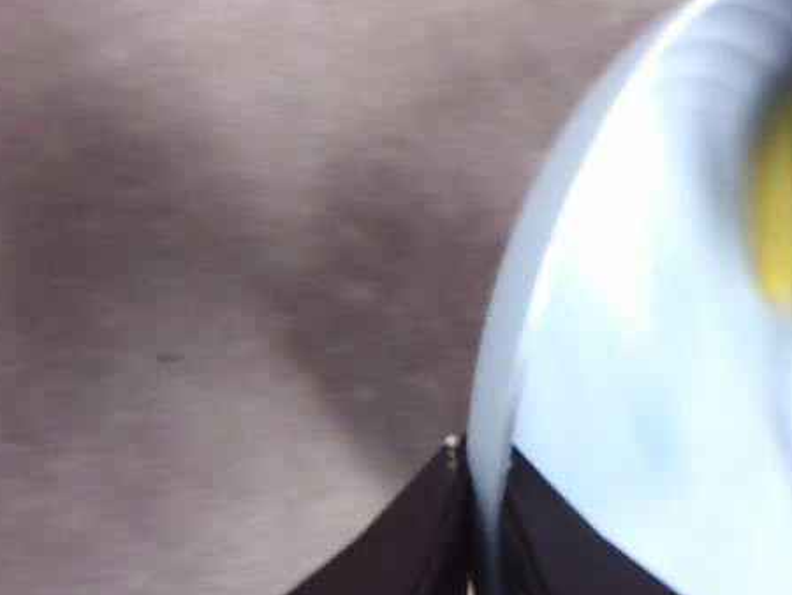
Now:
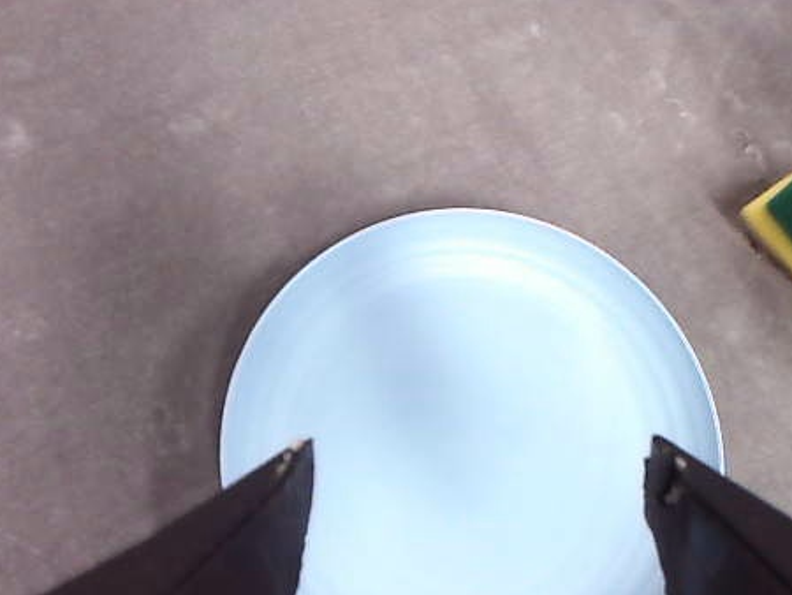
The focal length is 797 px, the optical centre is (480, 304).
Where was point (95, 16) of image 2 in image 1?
out of view
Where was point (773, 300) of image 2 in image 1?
hidden
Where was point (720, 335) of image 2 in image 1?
hidden
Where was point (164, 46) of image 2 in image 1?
out of view
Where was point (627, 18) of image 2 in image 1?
out of view
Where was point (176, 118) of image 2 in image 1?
out of view
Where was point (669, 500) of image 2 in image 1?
on the gripper
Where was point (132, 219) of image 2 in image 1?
out of view
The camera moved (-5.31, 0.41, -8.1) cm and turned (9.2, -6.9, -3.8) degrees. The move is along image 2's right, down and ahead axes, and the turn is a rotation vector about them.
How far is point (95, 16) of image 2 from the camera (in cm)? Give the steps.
In image 1: out of view, so can't triangulate
Depth ≈ 38.3 cm
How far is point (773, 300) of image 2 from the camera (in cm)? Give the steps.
In image 1: hidden, so can't triangulate
Depth ≈ 39.9 cm
